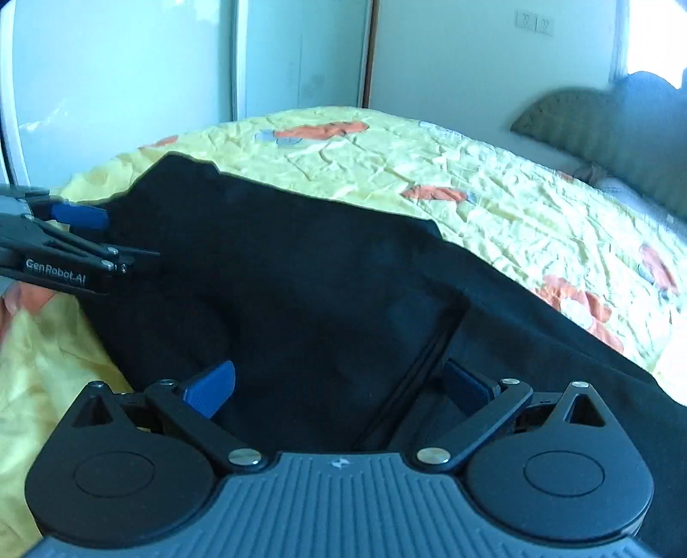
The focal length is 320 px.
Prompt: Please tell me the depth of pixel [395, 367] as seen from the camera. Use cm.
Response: 15.3

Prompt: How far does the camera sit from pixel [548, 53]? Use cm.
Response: 81.2

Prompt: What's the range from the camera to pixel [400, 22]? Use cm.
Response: 108.0

